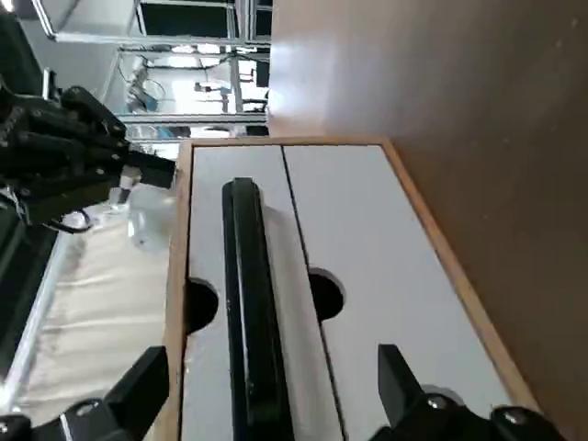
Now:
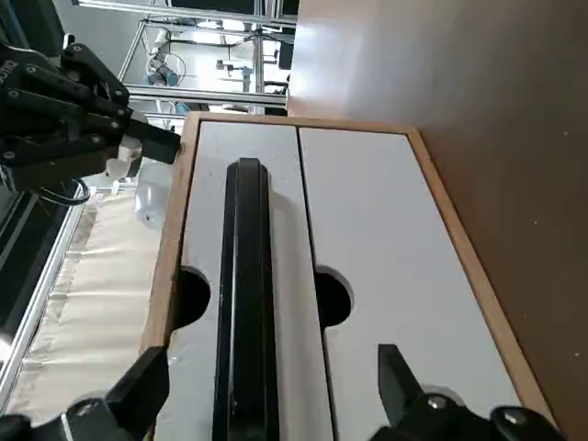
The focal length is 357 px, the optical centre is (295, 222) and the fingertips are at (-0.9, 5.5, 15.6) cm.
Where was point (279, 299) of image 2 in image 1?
[280, 301]
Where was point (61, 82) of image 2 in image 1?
[65, 122]
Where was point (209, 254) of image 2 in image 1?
[213, 266]
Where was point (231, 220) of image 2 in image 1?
[232, 235]
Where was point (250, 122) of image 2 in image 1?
[238, 145]
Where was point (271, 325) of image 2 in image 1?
[275, 323]
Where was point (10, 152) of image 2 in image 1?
[25, 189]
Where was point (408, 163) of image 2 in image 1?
[384, 171]
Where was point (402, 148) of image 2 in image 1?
[378, 158]
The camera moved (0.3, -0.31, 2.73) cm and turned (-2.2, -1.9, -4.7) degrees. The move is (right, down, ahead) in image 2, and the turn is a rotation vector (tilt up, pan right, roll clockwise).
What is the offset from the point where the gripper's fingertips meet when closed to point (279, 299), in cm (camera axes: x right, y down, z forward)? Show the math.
Match in image 1: (280, 301)
Lens distortion: small, but the shift is too small to rely on once the turn is undone
Depth: about 20.3 cm
Right of the camera = (x - centre x) * depth / focal length = (279 - 295) * 20.3 / 357 = -0.9 cm
Down from the camera = (y - centre y) * depth / focal length = (299 - 222) * 20.3 / 357 = 4.4 cm
From the fingertips = (right, down, depth) - fingertips = (-0.9, 4.4, 20.3) - (-0.9, 5.5, 15.6) = (0.0, -1.1, 4.7) cm
Is that point where the fingertips would close? no
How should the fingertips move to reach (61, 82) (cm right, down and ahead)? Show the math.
Match in image 1: (65, 122)
Lens distortion: small
With the camera's turn undone = (65, 122) rotated by (2.2, 1.9, 4.7) degrees = (88, 91)
Disparity in x = 88 - 61 = 27 px
Pixels from centre = 88 - 295 = -207 px
Depth = (focal length * move right - pixels from centre * move ahead) / disparity = (357 * 0.3 - (-207) * 2.73) / 27 = (107.1 - (-565.11)) / 27 = 672.21 / 27 = 24.9 cm
Right of the camera: about -16.5 cm
Down from the camera: about -9.9 cm
From the fingertips = (right, down, depth) - fingertips = (-16.5, -9.9, 24.9) - (-0.9, 5.5, 15.6) = (-15.6, -15.4, 9.3) cm
Is that point where the fingertips would close? no
